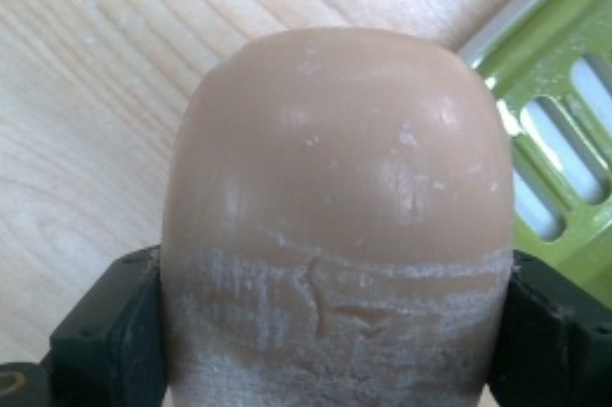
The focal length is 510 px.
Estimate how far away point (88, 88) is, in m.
0.156
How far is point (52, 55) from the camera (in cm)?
15.3
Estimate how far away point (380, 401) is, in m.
0.079
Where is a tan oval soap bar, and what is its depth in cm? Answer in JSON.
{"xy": [337, 222], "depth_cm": 6.9}
